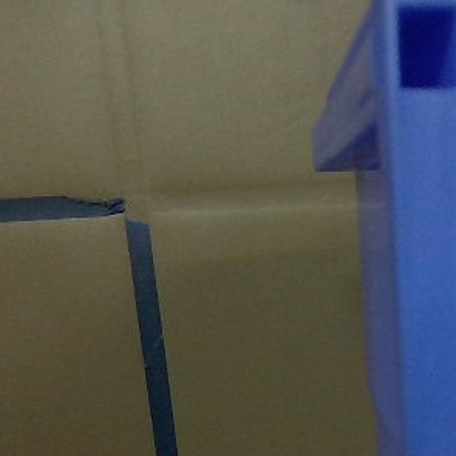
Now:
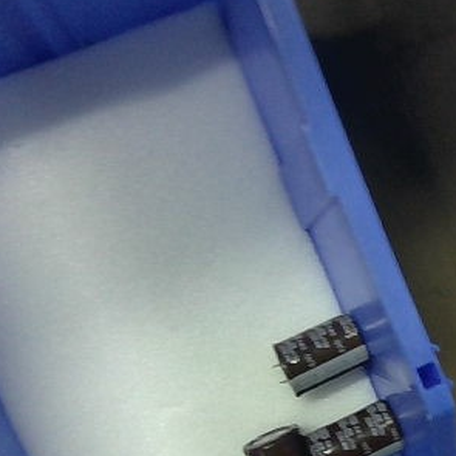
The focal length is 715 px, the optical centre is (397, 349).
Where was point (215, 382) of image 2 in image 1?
out of view
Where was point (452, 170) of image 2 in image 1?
out of view
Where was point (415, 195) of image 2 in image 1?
out of view
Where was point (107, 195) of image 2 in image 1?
out of view
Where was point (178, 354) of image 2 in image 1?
out of view
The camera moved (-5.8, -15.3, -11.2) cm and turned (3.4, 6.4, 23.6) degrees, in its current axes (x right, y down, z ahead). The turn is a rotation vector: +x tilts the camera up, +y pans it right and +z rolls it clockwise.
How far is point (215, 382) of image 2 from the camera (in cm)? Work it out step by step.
Same point in image 1: out of view, so can't triangulate
Depth: about 38.1 cm
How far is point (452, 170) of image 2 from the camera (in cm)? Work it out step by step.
Same point in image 1: out of view, so can't triangulate
Depth: about 42.1 cm
